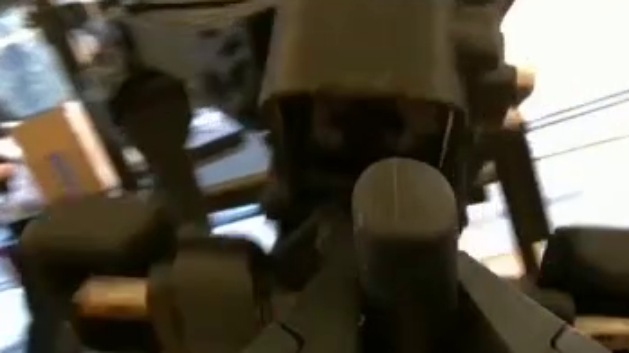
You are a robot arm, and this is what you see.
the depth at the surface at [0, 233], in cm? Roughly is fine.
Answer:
The z-distance from the camera to the surface at [0, 233] is 223 centimeters.
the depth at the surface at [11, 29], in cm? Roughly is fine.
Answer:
The z-distance from the camera to the surface at [11, 29] is 337 centimeters.
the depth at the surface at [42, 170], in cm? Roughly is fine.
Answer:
The z-distance from the camera to the surface at [42, 170] is 217 centimeters.
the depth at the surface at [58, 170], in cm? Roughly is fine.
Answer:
The z-distance from the camera to the surface at [58, 170] is 217 centimeters.
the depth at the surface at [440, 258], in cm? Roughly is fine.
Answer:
The z-distance from the camera to the surface at [440, 258] is 8 centimeters.
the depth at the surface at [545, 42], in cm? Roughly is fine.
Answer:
The z-distance from the camera to the surface at [545, 42] is 318 centimeters.
